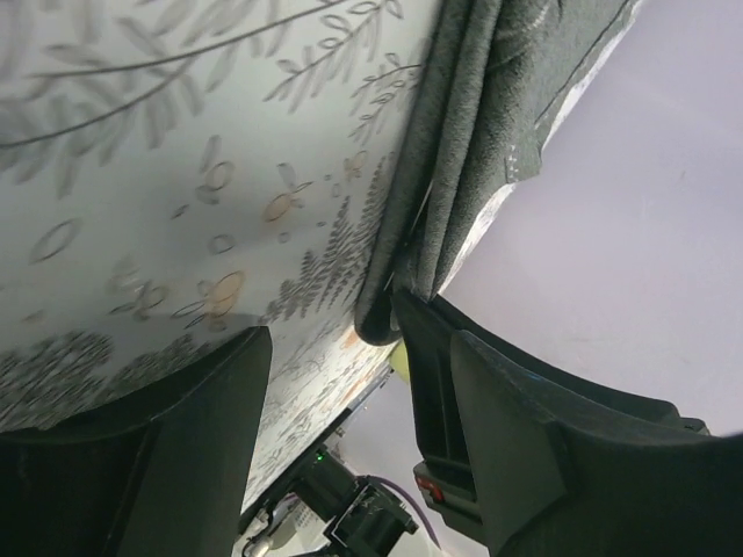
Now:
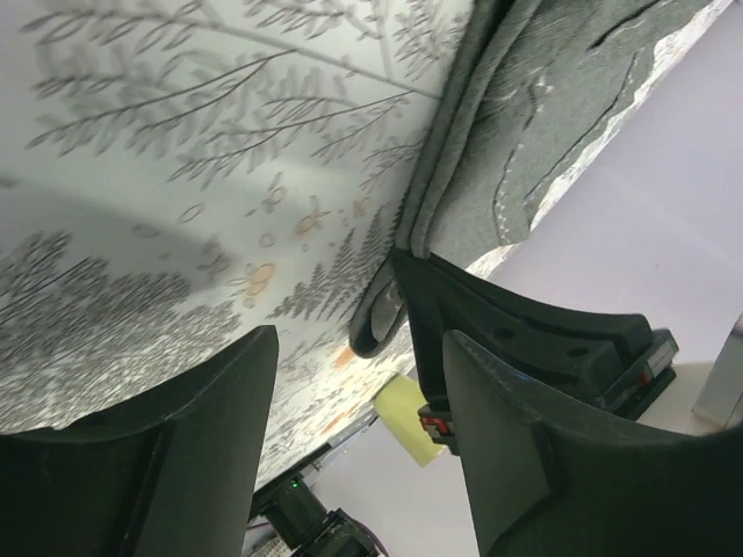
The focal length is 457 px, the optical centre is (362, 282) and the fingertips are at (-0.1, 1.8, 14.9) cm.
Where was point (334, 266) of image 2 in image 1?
[329, 248]
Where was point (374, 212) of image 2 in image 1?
[374, 169]
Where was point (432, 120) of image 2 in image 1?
[439, 25]
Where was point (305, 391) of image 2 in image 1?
[316, 380]
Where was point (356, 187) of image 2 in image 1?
[346, 138]
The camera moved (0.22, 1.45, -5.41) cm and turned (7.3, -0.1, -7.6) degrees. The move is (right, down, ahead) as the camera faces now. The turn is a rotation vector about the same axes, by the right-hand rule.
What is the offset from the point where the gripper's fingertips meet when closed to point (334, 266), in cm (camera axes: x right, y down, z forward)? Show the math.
Match in image 1: (329, 248)
Lens distortion: small
Without the rotation = (329, 248) rotated by (-7.3, 0.1, 7.6) degrees = (331, 302)
Parallax in y = 302 − 266 = 36 px
Pixels from centre = 302 − 282 = 20 px
Depth = (focal length × move down − pixels from centre × move ahead) / parallax = (457 × 1.45 − 20 × (-5.41)) / 36 = (662.65 − (-108.2)) / 36 = 770.85 / 36 = 21.4 cm
Right of the camera = (x − centre x) × depth / focal length = (334 − 362) × 21.4 / 457 = -1.3 cm
Down from the camera = (y − centre y) × depth / focal length = (266 − 282) × 21.4 / 457 = -0.7 cm
Offset = (right, down, depth) − fingertips = (-1.3, -0.7, 21.4) − (-0.1, 1.8, 14.9) = (-1.2, -2.5, 6.5) cm
Between the fingers? no
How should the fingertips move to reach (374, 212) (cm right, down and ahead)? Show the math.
Match in image 1: (374, 169)
Lens distortion: small
Without the rotation = (374, 169) rotated by (-7.3, 0.1, 7.6) degrees = (385, 232)
Parallax in y = 232 − 212 = 20 px
Pixels from centre = 232 − 282 = -50 px
Depth = (focal length × move down − pixels from centre × move ahead) / parallax = (457 × 1.45 − (-50) × (-5.41)) / 20 = (662.65 − 270.5) / 20 = 392.15 / 20 = 19.6 cm
Right of the camera = (x − centre x) × depth / focal length = (374 − 362) × 19.6 / 457 = 0.5 cm
Down from the camera = (y − centre y) × depth / focal length = (212 − 282) × 19.6 / 457 = -3.0 cm
Offset = (right, down, depth) − fingertips = (0.5, -3.0, 19.6) − (-0.1, 1.8, 14.9) = (0.6, -4.8, 4.7) cm
Between the fingers? no
